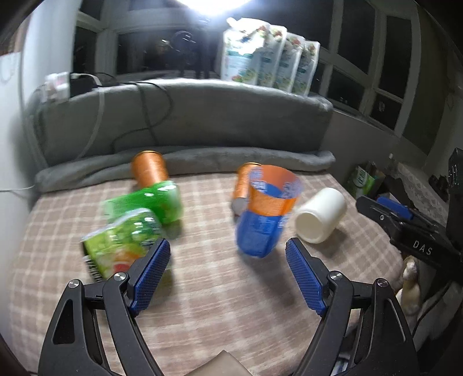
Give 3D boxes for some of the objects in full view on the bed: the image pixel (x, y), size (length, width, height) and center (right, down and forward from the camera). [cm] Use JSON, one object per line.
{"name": "blue and orange cup", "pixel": [274, 191], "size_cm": [6.4, 6.0, 12.0], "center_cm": [4.2, 4.0, 22.9]}

